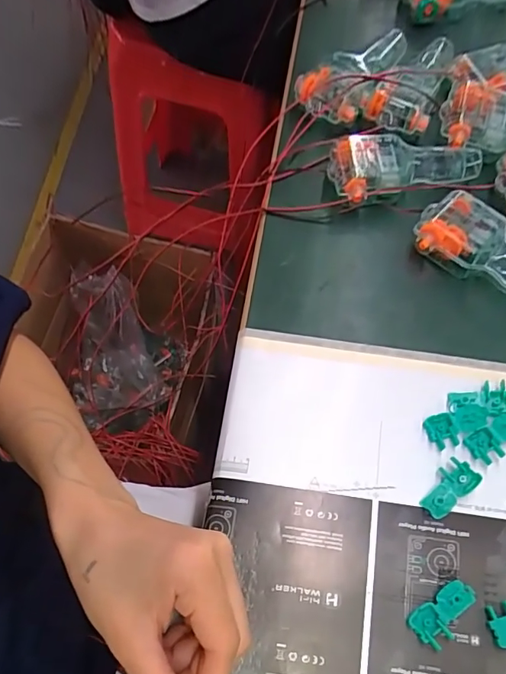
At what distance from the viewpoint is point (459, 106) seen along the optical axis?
1.522 feet

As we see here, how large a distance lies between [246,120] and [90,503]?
0.899 m

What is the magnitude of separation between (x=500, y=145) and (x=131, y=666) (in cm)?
48.5

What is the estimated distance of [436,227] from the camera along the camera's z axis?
40.4 centimetres

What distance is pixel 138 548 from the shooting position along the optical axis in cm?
20.2

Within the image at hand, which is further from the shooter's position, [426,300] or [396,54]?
[396,54]

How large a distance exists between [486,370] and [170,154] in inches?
47.38

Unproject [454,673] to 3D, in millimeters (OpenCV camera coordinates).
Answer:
(124, 206, 240)

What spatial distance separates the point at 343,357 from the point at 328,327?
28mm

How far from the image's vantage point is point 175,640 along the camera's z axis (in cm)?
20.9

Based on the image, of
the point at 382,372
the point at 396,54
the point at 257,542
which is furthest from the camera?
the point at 396,54

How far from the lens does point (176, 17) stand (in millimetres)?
888

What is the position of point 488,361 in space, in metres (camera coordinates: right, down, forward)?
(0.180, 0.027, 0.364)

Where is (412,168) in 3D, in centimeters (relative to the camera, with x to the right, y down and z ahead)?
(13.4, -12.4, 44.4)

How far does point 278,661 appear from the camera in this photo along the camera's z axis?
24.5 centimetres

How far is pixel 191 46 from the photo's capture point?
916mm

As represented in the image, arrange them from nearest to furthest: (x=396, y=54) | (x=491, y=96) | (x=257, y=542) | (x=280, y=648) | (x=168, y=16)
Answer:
1. (x=280, y=648)
2. (x=257, y=542)
3. (x=491, y=96)
4. (x=396, y=54)
5. (x=168, y=16)

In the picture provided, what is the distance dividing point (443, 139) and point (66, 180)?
1450mm

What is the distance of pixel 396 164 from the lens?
1.421 ft

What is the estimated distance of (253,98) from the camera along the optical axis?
0.950 metres

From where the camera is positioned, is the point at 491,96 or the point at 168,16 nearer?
the point at 491,96

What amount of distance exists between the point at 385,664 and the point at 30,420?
263 mm
